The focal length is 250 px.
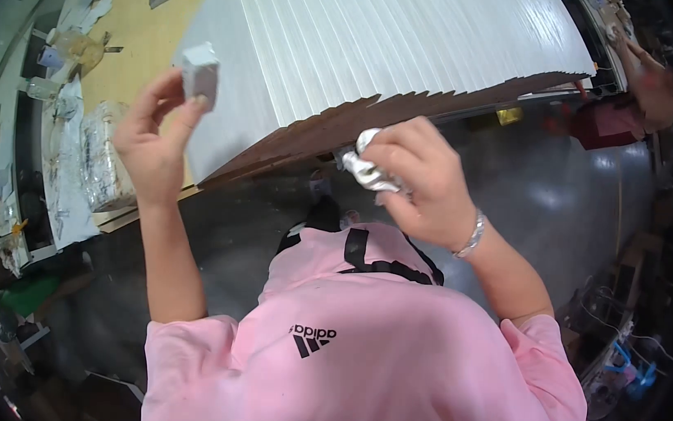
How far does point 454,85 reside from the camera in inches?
10.05

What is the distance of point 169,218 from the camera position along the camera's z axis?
203mm

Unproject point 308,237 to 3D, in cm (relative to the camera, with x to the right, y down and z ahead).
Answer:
(-5.2, 5.1, 46.6)

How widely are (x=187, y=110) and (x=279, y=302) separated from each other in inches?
7.87

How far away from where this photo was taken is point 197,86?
6.36 inches

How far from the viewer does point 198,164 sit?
0.383m

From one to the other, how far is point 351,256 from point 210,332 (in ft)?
0.714

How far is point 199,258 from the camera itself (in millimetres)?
1408

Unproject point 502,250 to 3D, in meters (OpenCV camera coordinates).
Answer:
(0.179, 0.045, 0.228)

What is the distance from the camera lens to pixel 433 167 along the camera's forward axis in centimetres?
19.2

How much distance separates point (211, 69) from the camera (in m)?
0.151

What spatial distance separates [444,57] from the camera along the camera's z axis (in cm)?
25.0

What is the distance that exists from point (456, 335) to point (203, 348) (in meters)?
0.259

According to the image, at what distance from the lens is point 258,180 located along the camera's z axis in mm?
1280

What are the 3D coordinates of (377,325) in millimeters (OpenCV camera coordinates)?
(37, 102, 205)
